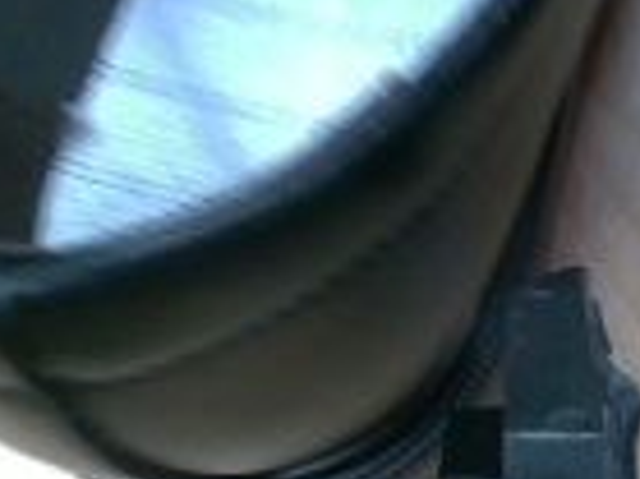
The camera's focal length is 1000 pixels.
Q1. How far are point x=628, y=131 and point x=614, y=343 from each other? Answer in inches. Number only.
A1. 1.4

Q2. If you measured straight from point x=554, y=356 to point x=62, y=158 with a ruler, what would you get? Answer in inches. Number only.
A2. 4.9

Q3. Along the viewing direction, how far away is point x=255, y=163? Answer in inches. Number only.
A3. 7.1

